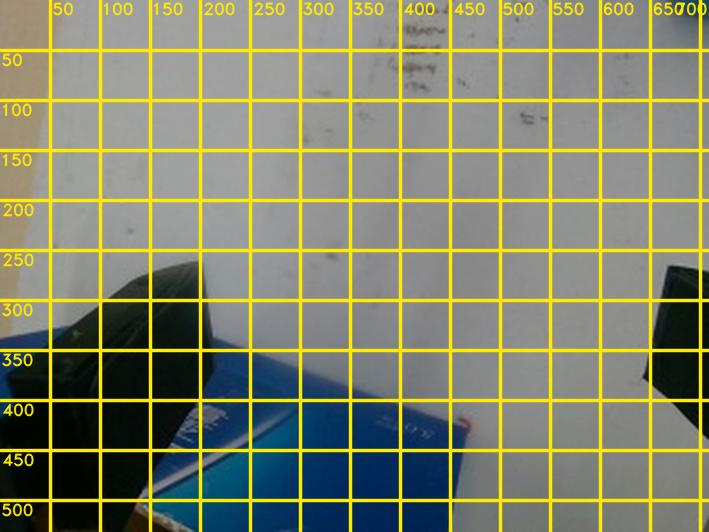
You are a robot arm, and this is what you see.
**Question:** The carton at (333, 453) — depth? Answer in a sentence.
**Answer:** From the lens, the carton at (333, 453) is about 231 mm away.

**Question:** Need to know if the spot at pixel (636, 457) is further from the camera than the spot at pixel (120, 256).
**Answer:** No.

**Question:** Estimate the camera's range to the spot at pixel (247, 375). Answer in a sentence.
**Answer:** In this image, the depth of the spot at pixel (247, 375) is roughly 294 mm.

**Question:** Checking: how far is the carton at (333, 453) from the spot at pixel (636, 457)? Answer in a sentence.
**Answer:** The direct distance between the carton at (333, 453) and the spot at pixel (636, 457) works out to 180 mm.

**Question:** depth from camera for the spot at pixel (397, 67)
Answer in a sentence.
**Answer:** From the lens, the spot at pixel (397, 67) is about 291 mm away.

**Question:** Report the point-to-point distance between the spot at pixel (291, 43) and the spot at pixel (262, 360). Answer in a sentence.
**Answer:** Going straight from the spot at pixel (291, 43) to the spot at pixel (262, 360) covers 206 mm.

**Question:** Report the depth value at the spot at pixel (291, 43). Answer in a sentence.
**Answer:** The image puts the spot at pixel (291, 43) at a depth of 309 mm.

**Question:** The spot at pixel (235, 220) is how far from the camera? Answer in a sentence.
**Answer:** The range from the camera to the spot at pixel (235, 220) is 330 mm.

